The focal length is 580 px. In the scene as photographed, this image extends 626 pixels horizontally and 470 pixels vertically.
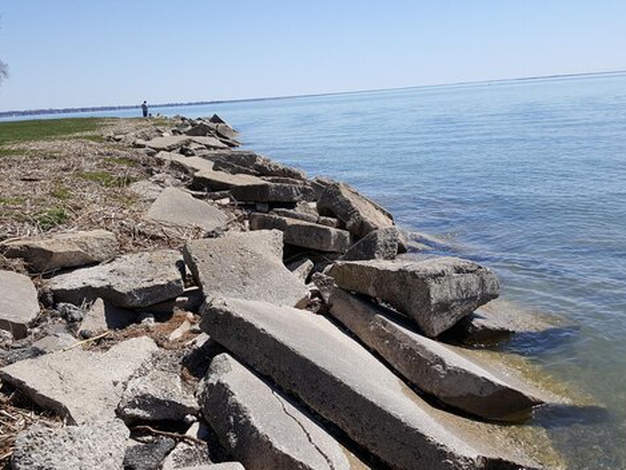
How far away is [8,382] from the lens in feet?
11.1

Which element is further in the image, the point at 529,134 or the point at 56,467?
the point at 529,134

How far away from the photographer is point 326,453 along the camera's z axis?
318cm

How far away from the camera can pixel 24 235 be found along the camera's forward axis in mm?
6097

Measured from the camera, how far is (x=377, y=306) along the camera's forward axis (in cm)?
545

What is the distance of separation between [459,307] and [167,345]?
9.40 ft

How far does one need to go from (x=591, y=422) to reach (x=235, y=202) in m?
6.37

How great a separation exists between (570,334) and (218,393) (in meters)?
4.61

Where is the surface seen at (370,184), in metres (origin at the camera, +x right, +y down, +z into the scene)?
(1.82, -1.58, 18.47)

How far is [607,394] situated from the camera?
523 cm

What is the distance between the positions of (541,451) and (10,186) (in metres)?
7.90

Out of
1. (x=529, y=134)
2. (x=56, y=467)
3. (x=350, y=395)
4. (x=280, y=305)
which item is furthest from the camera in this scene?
(x=529, y=134)

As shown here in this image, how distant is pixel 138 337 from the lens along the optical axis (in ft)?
14.6

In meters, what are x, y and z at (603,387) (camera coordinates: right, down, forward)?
(2.66, 1.40, 5.36)

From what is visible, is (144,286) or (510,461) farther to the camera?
(144,286)

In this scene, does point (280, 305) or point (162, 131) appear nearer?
point (280, 305)

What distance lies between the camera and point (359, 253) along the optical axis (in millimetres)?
6958

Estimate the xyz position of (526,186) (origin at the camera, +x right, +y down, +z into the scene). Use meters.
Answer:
(5.86, -1.34, 16.05)

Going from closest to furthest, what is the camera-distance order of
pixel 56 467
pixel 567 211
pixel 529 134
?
pixel 56 467 < pixel 567 211 < pixel 529 134

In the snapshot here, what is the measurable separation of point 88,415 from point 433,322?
3.14m

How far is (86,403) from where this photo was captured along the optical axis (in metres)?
3.31

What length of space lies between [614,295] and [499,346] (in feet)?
7.78

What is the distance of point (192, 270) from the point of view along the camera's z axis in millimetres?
5374
